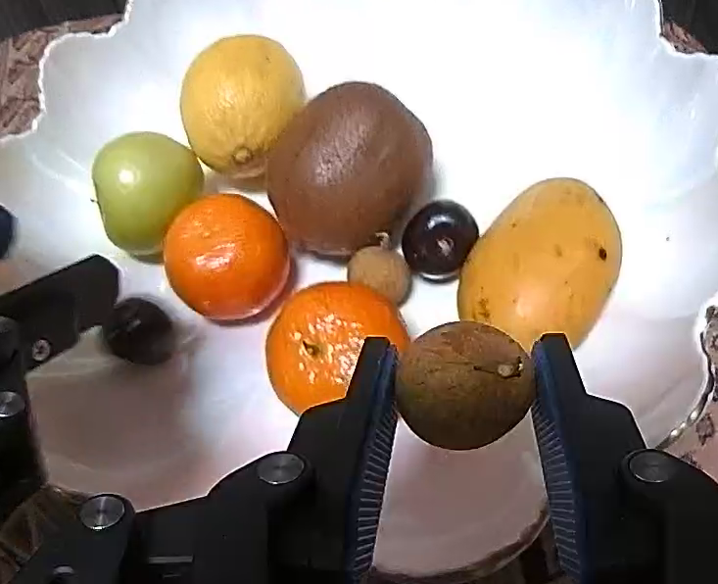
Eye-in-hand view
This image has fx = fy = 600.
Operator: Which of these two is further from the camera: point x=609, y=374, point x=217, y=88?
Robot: Point x=217, y=88.
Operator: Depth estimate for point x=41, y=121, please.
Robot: 22.6 cm.
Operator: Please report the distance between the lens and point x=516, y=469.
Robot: 15.8 cm.
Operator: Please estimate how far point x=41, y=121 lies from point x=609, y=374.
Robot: 23.9 cm.
